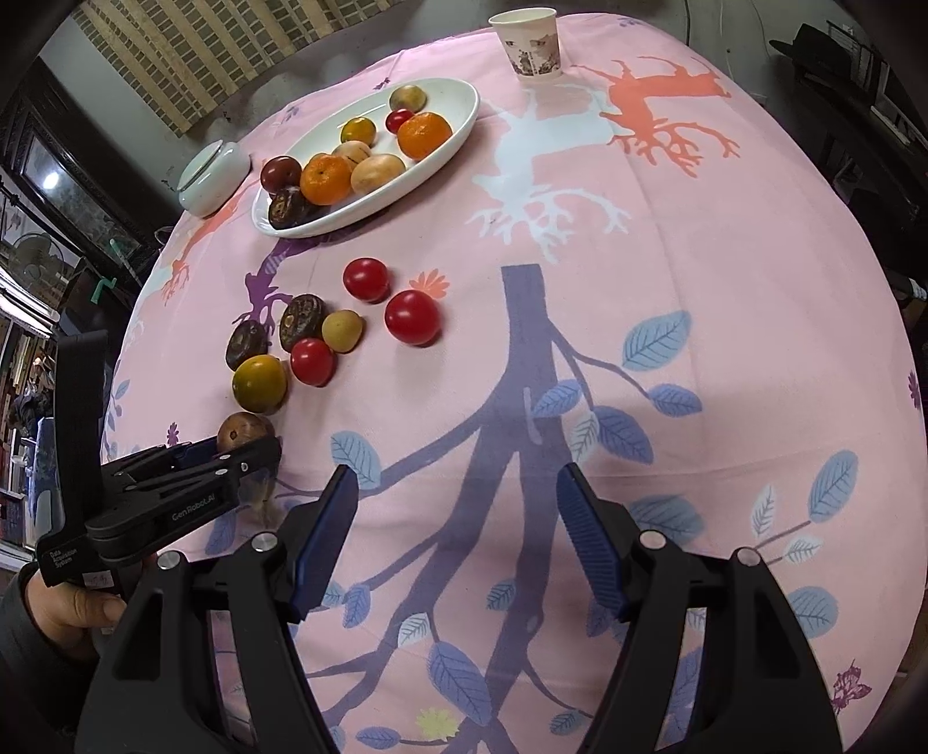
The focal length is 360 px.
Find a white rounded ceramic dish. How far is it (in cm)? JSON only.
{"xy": [452, 98], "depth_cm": 28.8}
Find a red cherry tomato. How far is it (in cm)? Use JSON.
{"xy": [311, 357], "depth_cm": 20.9}
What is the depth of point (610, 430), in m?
0.159
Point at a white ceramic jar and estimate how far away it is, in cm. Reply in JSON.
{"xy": [217, 171], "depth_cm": 38.5}
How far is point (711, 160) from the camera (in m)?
0.176
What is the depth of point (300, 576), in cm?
6.4
